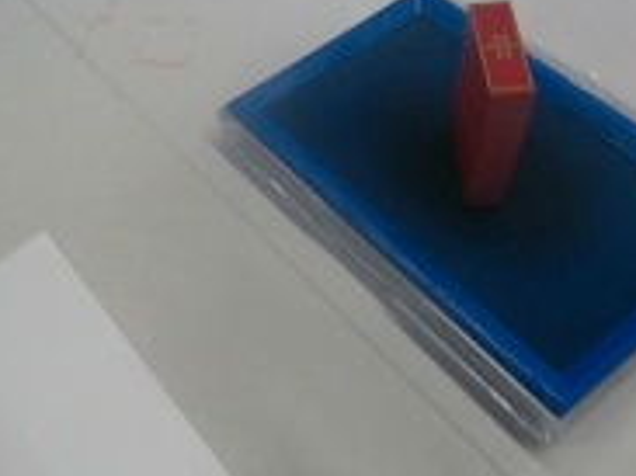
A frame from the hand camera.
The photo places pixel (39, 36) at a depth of 28 centimetres.
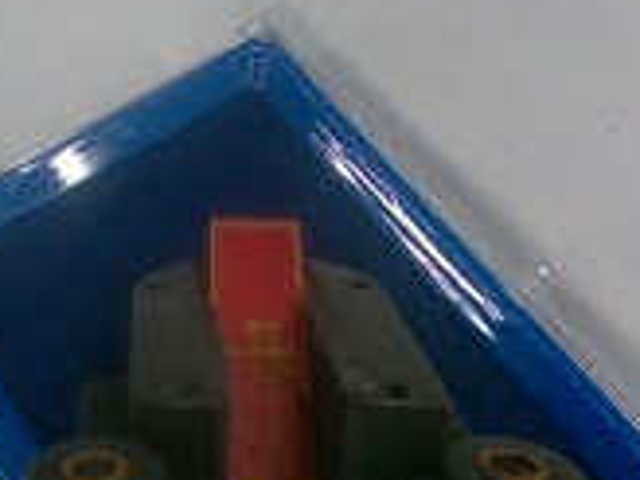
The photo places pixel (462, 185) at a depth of 17 centimetres.
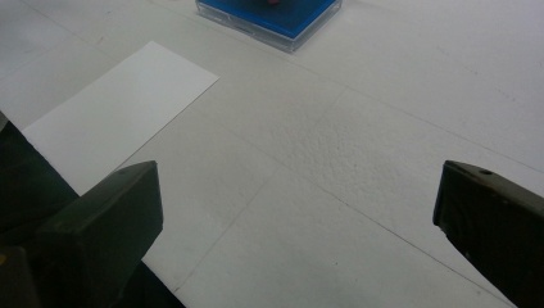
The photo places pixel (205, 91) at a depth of 25 centimetres.
